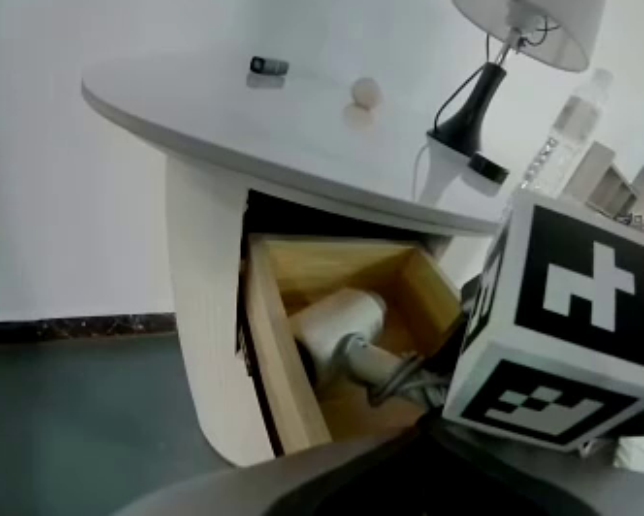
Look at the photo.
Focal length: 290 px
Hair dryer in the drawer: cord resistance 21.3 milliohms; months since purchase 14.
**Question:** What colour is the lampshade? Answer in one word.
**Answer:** White

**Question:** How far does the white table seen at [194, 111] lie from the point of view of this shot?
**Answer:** The depth is 165mm.

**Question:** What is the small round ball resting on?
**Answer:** It is resting on the top of a table with a curved edge.

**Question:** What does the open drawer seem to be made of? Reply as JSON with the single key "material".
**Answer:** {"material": "wood"}

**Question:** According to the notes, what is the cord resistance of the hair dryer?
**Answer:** The cord resistance of the hair dryer is 21.3 milliohms.

